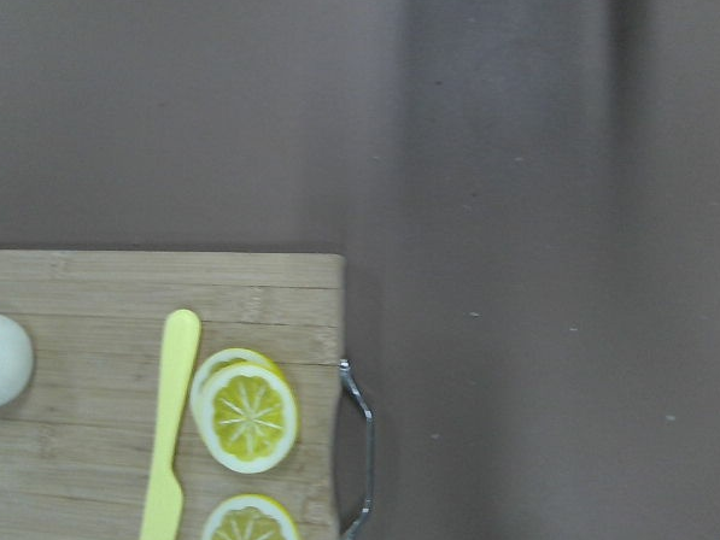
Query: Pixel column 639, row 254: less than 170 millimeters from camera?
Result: No
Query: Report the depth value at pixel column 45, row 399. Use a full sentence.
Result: In camera coordinates, pixel column 45, row 399 has a depth of 360 millimeters.
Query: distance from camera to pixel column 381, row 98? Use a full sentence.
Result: The range from the camera to pixel column 381, row 98 is 350 millimeters.
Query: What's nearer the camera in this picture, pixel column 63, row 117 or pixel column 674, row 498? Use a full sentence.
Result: The nearer to the camera, of pixel column 63, row 117 and pixel column 674, row 498, is pixel column 674, row 498.
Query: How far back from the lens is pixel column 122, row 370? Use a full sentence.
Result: Seen from the camera, pixel column 122, row 370 lies at a depth of 352 millimeters.
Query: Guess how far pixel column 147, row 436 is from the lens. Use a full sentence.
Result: The camera sees pixel column 147, row 436 at a depth of 346 millimeters.
